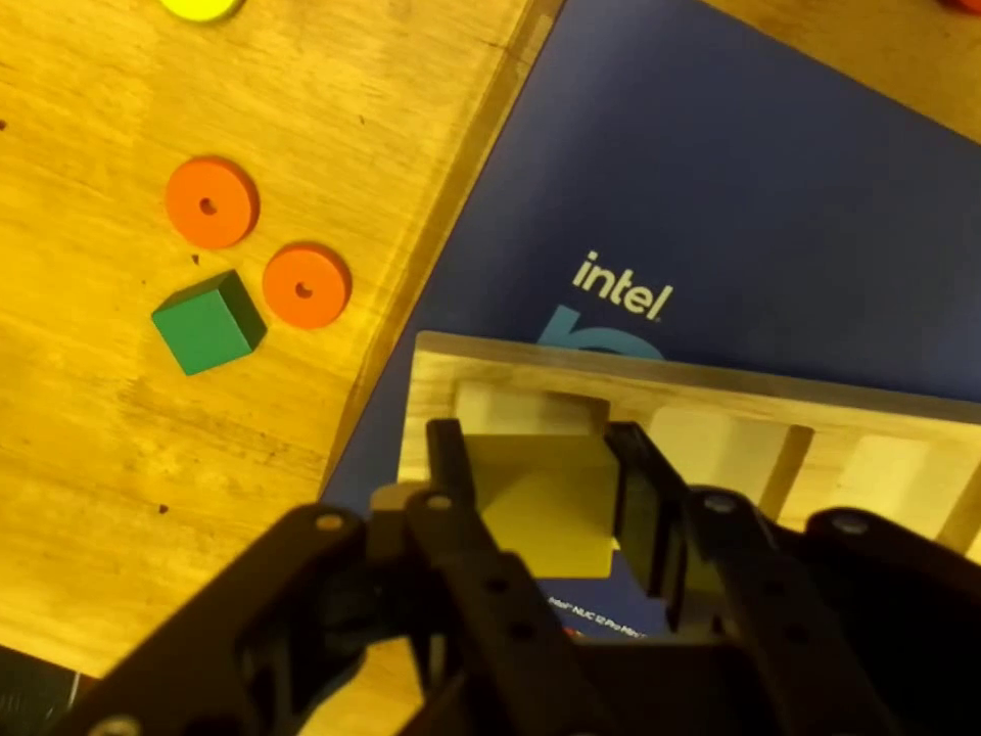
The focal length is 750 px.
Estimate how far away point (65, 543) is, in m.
0.410
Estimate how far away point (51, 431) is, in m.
0.375
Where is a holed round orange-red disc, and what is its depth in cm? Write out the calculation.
Location: (209, 187)
Edge pixels: (178, 168), (245, 235)
Size in the image = sqrt((245 - 178)^2 + (235 - 168)^2) = 95 px
Real size ≈ 3.7 cm
Distance = focal length * real size / size in the image = 750 * 3.7 / 95 = 29.2 cm
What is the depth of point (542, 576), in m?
0.156
